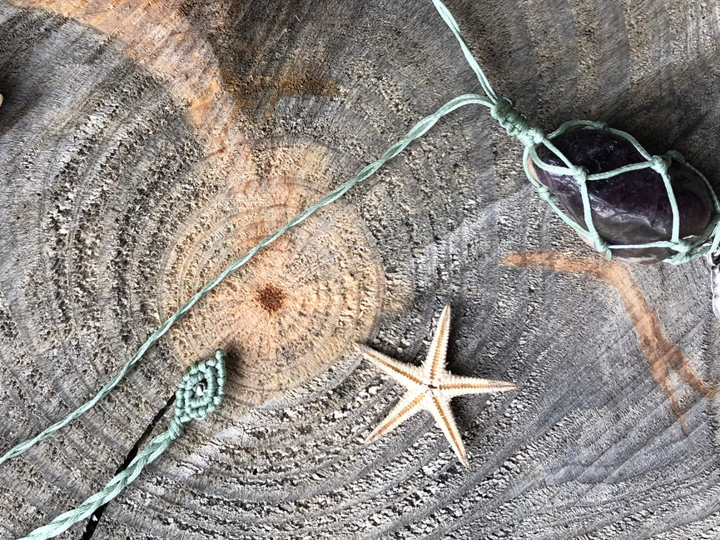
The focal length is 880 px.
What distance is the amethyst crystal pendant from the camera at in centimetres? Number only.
13.5
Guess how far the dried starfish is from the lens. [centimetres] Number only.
14.5
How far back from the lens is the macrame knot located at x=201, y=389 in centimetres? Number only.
14.8
